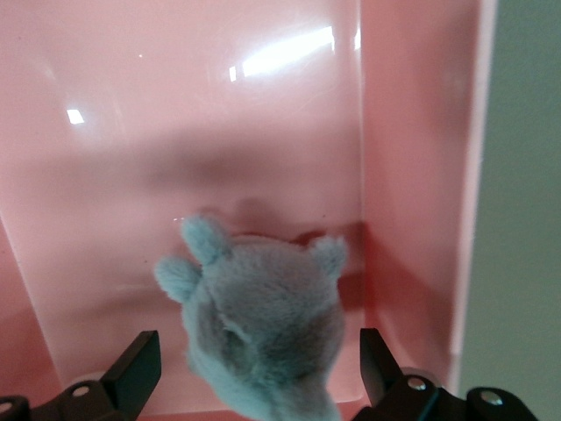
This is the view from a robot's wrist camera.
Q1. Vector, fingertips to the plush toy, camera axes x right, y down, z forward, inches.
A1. (0.1, -0.5, -0.6)

